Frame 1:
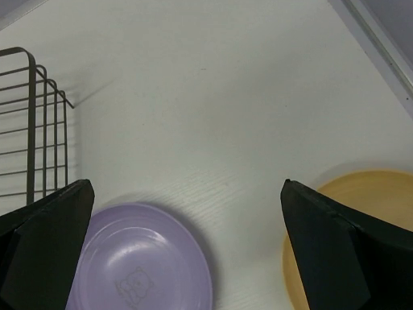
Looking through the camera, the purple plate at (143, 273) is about 386 mm away.
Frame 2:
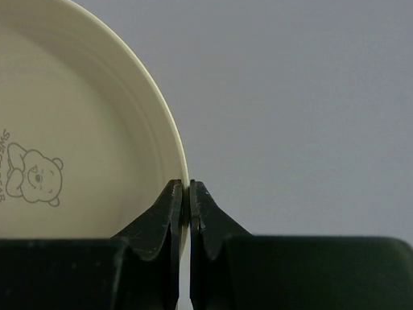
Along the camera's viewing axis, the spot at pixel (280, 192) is 320 mm out.
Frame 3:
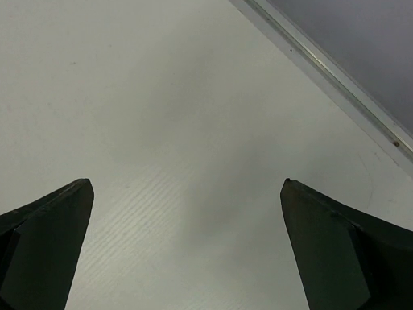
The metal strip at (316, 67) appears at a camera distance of 355 mm.
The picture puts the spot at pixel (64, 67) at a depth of 342 mm.
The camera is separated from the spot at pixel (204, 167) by 325 mm.
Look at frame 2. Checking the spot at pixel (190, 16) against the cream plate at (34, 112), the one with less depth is the cream plate at (34, 112).
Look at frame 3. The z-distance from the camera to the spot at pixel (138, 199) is 322 mm.
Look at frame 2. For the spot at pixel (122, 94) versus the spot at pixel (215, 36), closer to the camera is the spot at pixel (122, 94).
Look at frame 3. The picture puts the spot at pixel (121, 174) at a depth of 326 mm.
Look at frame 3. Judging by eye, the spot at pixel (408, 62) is 296 mm from the camera.
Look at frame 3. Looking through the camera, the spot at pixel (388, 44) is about 297 mm away.
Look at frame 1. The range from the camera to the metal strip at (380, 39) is 392 mm.
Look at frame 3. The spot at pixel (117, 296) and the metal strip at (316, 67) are 317 mm apart.
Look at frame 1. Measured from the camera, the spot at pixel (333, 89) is 383 mm away.
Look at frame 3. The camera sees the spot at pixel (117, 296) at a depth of 309 mm.
